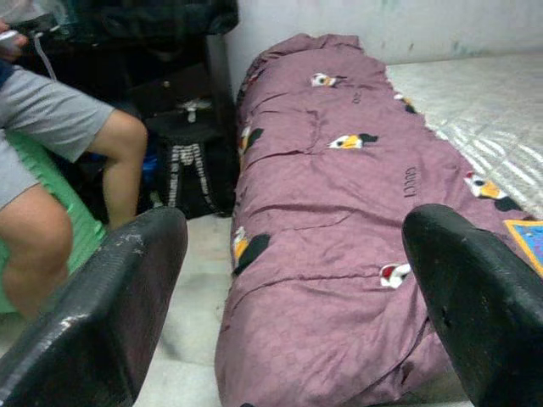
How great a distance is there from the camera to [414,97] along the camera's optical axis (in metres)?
1.099

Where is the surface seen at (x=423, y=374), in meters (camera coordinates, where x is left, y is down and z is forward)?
(-0.149, 0.172, 0.346)

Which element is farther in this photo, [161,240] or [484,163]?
[484,163]

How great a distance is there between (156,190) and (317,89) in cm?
68.4

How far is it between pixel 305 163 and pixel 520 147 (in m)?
0.494

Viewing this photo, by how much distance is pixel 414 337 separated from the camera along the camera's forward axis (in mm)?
371

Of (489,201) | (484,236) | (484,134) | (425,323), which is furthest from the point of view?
(484,134)

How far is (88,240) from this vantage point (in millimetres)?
1015

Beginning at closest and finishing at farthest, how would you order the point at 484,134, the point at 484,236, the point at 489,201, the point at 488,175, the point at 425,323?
1. the point at 484,236
2. the point at 425,323
3. the point at 489,201
4. the point at 488,175
5. the point at 484,134

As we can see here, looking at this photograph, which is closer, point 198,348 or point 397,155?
point 397,155

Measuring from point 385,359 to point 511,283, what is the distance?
1.133 ft

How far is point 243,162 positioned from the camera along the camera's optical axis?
903 millimetres

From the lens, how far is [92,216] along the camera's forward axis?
1045 millimetres

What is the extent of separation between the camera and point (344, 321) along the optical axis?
41.4cm

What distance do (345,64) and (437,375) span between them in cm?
112.7

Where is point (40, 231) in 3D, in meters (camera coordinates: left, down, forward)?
(0.455, 0.055, 0.672)

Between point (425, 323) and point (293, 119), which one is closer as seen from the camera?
point (425, 323)

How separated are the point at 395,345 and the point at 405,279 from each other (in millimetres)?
97

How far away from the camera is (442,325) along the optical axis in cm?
8.3

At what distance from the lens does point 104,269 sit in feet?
0.205

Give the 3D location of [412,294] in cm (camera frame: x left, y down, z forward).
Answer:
(-16.2, 10.8, 40.7)

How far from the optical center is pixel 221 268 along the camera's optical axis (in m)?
1.075

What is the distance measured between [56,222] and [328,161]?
579mm
